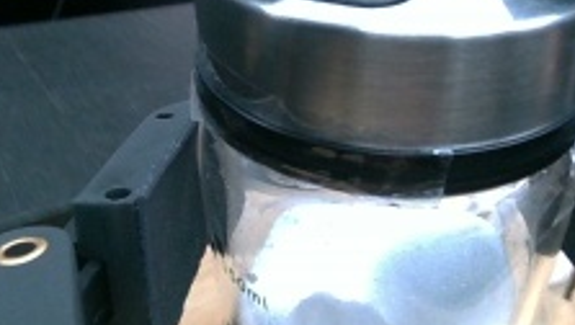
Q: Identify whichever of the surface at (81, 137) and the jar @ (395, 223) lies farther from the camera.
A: The surface at (81, 137).
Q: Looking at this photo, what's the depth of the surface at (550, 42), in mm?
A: ~53 mm.
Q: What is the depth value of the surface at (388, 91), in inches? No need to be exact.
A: ~2 in.
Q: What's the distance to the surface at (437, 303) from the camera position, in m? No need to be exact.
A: ~0.07 m.
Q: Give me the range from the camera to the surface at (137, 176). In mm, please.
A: ~74 mm.
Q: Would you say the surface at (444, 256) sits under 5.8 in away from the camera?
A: Yes.
